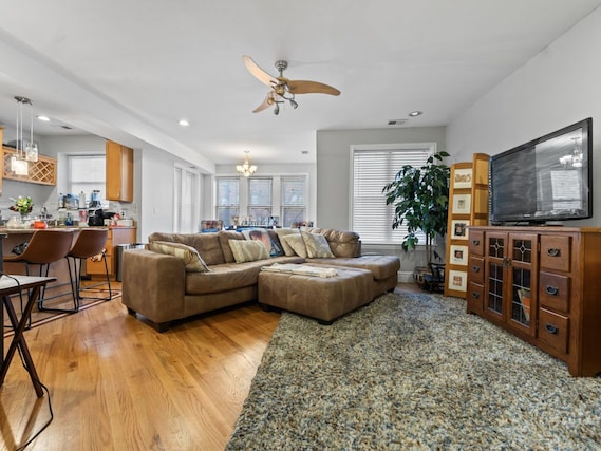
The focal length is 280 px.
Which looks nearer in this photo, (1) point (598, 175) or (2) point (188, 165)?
(1) point (598, 175)

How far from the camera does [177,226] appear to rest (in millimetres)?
6236

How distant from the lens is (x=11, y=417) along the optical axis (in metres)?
1.22

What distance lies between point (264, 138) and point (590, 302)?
4.81 m

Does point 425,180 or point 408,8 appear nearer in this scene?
point 408,8

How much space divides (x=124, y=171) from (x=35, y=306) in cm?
254

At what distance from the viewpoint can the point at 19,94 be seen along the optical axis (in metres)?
2.78

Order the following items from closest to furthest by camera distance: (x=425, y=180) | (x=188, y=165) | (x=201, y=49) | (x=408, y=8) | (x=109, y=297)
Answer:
(x=408, y=8) → (x=201, y=49) → (x=109, y=297) → (x=425, y=180) → (x=188, y=165)

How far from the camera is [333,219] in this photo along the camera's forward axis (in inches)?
187

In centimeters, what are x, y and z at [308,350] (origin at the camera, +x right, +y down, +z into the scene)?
(5, 87, 196)

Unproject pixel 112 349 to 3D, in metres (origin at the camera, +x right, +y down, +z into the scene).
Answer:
(-1.36, 0.89, 1.95)

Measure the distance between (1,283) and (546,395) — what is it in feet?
8.96

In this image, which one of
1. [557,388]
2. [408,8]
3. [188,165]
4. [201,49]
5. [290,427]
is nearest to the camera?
[290,427]

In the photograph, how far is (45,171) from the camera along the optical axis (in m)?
4.88

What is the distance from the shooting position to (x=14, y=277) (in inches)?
50.7

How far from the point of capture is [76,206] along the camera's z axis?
503cm

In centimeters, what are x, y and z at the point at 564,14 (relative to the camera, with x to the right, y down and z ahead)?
(195, -157, 220)

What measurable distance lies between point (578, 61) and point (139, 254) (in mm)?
3961

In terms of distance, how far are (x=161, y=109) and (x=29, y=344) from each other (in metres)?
3.09

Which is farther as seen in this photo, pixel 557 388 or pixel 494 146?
pixel 494 146

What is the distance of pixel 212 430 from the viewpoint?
1.21m

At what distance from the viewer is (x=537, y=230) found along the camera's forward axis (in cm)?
206

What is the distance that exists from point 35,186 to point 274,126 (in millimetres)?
4514
